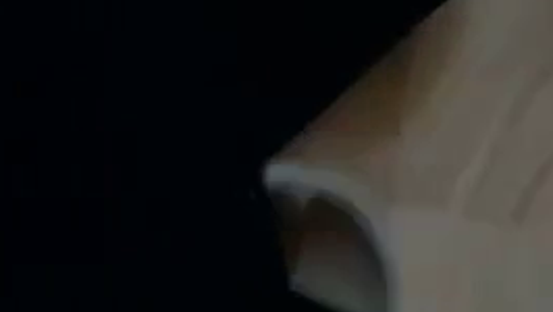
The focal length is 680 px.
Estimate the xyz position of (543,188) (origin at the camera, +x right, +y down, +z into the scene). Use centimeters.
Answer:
(7.1, 0.9, 18.7)

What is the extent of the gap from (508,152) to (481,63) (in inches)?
1.20

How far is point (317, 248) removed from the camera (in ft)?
0.598

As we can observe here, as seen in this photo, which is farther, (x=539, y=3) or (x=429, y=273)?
(x=539, y=3)

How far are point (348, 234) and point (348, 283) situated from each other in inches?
0.56

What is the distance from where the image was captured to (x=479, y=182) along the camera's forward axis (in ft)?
0.620

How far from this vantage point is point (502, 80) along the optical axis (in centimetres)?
20.5

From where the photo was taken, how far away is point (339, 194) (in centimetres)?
19.0

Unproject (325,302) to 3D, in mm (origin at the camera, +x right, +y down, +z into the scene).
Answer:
(13, 39, 174)

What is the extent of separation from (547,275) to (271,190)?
75mm

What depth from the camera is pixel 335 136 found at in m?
0.200

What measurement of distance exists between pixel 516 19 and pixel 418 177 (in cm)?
6.1

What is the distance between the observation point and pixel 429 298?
6.81 inches

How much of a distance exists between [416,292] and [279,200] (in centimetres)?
4.5

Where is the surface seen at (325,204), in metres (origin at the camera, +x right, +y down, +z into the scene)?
(0.013, 0.014, 0.189)

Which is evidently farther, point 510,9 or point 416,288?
point 510,9

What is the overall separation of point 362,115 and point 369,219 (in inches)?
1.32

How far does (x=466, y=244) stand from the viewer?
0.590ft

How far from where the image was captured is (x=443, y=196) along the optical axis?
0.187m

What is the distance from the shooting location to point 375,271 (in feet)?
0.583

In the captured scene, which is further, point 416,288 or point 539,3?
point 539,3
